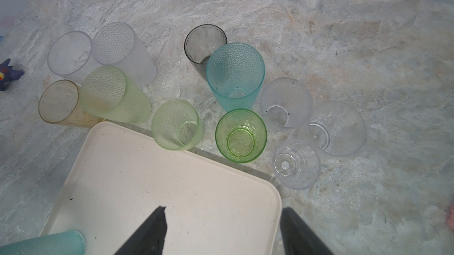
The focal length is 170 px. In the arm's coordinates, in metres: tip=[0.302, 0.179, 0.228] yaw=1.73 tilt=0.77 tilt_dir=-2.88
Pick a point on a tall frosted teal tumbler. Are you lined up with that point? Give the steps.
Tall frosted teal tumbler: pixel (50, 253)
Where the gripper would land if lowered vertically: (234, 188)
Gap right in the image ≈ -0.266 m
Gap up in the image ≈ -0.080 m
Image right, in the arm's axes = (cos(yaw), sin(yaw)) = (cos(1.73), sin(1.73)) = (-0.159, 0.987)
Image up, in the arm's axes = (-sin(yaw), cos(yaw)) = (-0.987, -0.159)
Move = gap right * image right + gap up * image up = -0.266 * (-0.159, 0.987) + (-0.080) * (-0.987, -0.159) = (0.121, -0.250) m
Goal = tip + move = (0.302, 0.179) + (0.121, -0.250) = (0.423, -0.071) m
Distance to move = sqrt(0.121^2 + (-0.250)^2) = 0.278 m
Lined up (within 0.02 m)? 0.278 >= 0.02, so no
